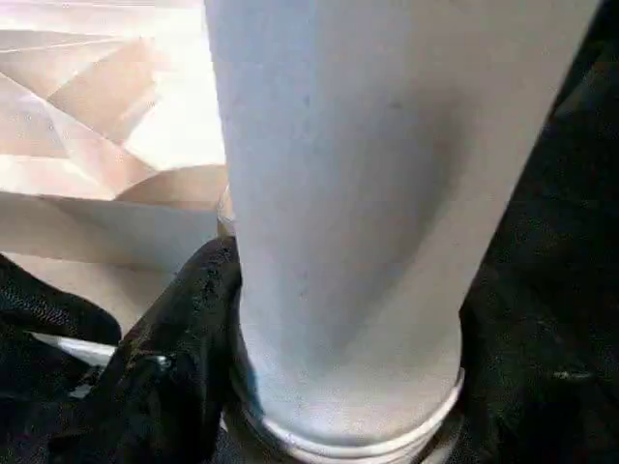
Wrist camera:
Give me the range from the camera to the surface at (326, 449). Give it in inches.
3.1
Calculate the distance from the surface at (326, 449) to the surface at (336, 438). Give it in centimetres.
0.4
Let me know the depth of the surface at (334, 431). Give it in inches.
3.0
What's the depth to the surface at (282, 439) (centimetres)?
8.0
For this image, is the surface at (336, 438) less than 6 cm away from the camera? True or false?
False
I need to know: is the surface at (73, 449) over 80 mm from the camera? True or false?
False
